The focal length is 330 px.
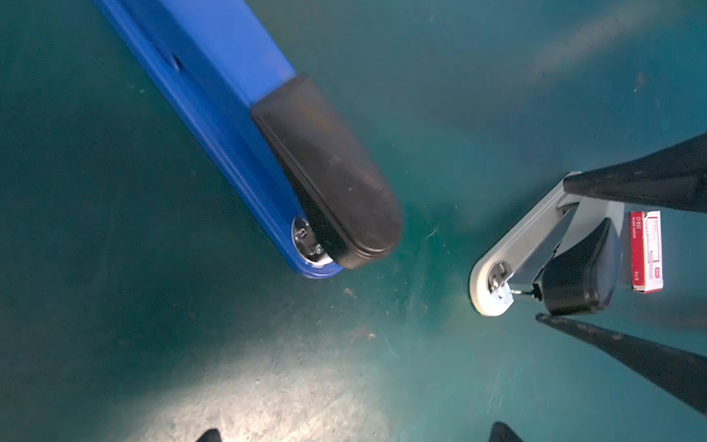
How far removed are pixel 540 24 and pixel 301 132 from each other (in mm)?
257

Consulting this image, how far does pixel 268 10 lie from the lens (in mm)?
164

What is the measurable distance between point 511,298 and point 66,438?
0.24 meters

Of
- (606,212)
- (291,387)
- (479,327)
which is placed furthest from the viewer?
(479,327)

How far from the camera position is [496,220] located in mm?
232

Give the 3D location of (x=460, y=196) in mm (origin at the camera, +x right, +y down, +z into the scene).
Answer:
(70, -13, 216)

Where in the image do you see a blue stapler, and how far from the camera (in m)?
(216,79), 0.111 m

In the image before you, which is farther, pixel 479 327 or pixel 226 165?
pixel 479 327

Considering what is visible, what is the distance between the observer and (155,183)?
13.4 cm

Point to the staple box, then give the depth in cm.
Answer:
[647,253], 32.0 cm

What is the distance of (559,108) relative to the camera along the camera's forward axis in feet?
0.91

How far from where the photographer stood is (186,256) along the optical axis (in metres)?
0.14

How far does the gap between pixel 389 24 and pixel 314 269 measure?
139 mm

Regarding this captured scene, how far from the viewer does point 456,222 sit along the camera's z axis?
213 mm

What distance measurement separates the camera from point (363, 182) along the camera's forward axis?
0.11 meters

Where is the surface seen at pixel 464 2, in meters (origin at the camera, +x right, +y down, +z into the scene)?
(0.073, -0.133, 0.230)

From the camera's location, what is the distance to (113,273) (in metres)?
0.12

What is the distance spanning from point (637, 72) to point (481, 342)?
32.4 centimetres

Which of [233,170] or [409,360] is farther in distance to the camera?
[409,360]

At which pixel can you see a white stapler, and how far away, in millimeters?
[575,268], 167 millimeters
